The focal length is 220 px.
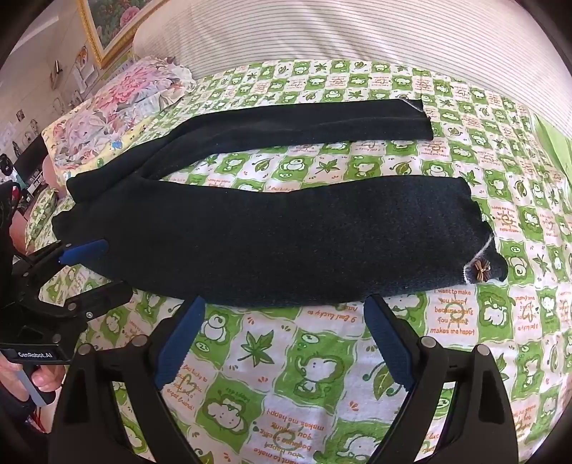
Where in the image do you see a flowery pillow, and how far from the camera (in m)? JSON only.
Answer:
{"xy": [117, 104], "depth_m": 0.371}

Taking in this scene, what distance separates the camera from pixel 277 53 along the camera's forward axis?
38.4 cm

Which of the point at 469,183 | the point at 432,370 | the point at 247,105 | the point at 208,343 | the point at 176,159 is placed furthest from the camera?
the point at 247,105

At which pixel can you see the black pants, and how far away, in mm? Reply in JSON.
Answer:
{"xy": [271, 236], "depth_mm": 176}

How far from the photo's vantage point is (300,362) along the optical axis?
11.3 centimetres

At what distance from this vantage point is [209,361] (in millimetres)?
130

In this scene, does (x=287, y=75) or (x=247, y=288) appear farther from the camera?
(x=287, y=75)

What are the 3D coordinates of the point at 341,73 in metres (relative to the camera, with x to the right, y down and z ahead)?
(0.109, -0.306, 0.325)

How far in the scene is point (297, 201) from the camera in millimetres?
193

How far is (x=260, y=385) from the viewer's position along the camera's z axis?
11.0cm

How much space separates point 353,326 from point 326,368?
30 millimetres

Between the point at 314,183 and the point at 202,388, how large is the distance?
20.6 cm

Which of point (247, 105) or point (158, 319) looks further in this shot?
point (247, 105)

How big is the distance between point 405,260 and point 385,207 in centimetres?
4.8

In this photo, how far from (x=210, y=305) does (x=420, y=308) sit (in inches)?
5.92

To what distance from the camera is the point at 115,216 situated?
0.777ft

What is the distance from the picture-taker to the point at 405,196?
0.516ft

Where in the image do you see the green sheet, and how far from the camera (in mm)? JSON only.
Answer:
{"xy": [321, 357], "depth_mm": 112}

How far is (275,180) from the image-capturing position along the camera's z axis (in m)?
0.238

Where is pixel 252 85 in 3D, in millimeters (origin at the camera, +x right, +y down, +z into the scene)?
(-69, -326, 395)
